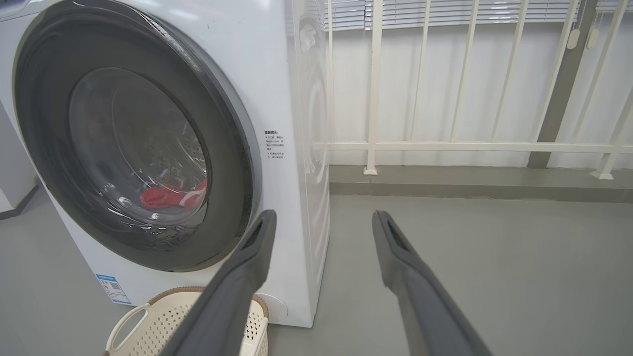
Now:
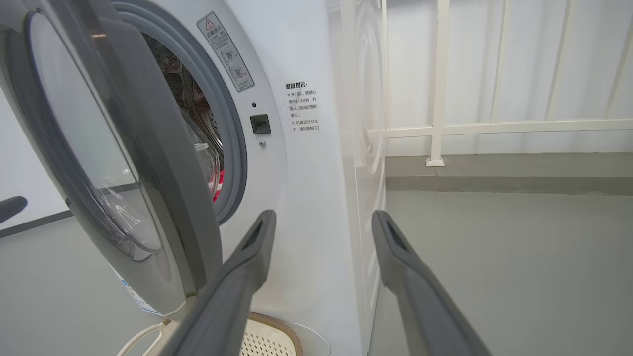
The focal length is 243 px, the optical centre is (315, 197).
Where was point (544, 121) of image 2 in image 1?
[450, 143]
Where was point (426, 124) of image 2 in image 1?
[363, 140]
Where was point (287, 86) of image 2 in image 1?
[265, 132]
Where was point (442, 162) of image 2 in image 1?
[375, 171]
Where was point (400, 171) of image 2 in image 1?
[341, 178]
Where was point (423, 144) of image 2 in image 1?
[360, 156]
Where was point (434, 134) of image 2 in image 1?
[370, 149]
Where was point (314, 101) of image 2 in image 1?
[282, 142]
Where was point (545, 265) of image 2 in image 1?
[442, 249]
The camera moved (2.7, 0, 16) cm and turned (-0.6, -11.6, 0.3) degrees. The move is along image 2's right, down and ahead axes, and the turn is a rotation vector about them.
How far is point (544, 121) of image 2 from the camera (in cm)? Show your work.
In image 1: (450, 143)
Lens distortion: too large to triangulate
Depth by eye ≈ 93.8 cm
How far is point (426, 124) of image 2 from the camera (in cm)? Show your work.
In image 1: (363, 140)
Lens distortion: small
With the camera's turn undone = (363, 140) rotated by (0.6, 11.6, -0.3) degrees = (417, 133)
Parallax in x = 417 - 426 = -9 px, too small to triangulate
Depth by eye ≈ 114.8 cm
